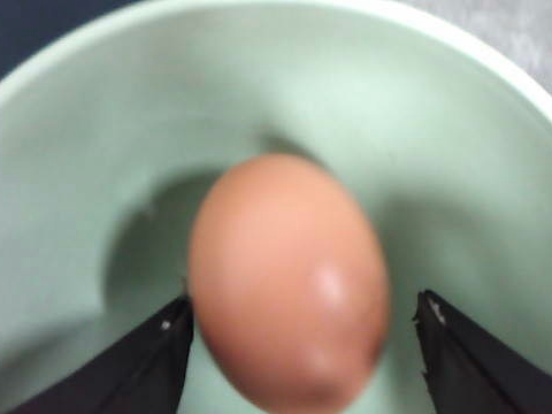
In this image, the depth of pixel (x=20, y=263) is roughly 114 millimetres.
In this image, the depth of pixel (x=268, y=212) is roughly 110 millimetres.
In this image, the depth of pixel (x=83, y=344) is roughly 134 millimetres.
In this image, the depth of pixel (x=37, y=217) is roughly 115 millimetres.
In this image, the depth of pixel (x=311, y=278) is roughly 105 millimetres.
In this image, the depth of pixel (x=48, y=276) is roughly 122 millimetres.
